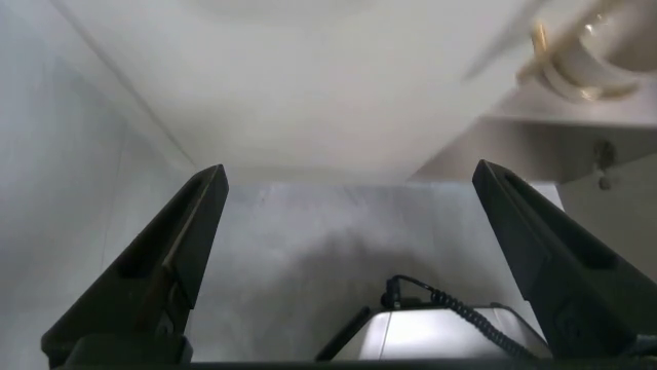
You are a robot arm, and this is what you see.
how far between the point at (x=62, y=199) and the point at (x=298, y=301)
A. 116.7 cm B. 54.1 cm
B
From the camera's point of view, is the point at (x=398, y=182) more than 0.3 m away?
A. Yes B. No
A
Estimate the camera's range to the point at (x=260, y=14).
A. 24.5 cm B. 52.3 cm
A
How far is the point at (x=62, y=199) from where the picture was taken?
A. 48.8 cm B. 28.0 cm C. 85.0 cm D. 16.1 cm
B
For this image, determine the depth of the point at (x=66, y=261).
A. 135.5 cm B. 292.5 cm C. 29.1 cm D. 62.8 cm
C
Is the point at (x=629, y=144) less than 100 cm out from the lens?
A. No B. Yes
B
